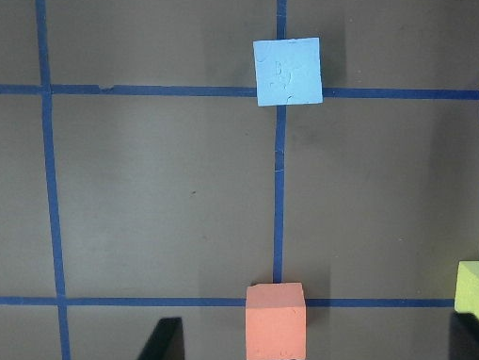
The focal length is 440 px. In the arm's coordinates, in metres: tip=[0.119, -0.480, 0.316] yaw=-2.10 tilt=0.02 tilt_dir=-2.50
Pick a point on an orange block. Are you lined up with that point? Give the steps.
Orange block: at (277, 320)
Going straight down, the gripper lands at: (286, 184)
Gap right in the image ≈ -0.014 m
Gap up in the image ≈ -0.131 m
Image right, in the arm's axes = (cos(yaw), sin(yaw)) = (cos(-2.10), sin(-2.10)) = (-0.505, -0.863)
Image up, in the arm's axes = (-sin(yaw), cos(yaw)) = (0.863, -0.505)
Move = gap right × image right + gap up × image up = -0.014 × (-0.505, -0.863) + (-0.131) × (0.863, -0.505) = (-0.106, 0.078) m
New position = tip + move = (0.119, -0.480) + (-0.106, 0.078) = (0.013, -0.402) m
Distance to move = √((-0.106)² + 0.078²) = 0.132 m
Lined up (within 0.02 m)? 0.132 ≥ 0.02, so no
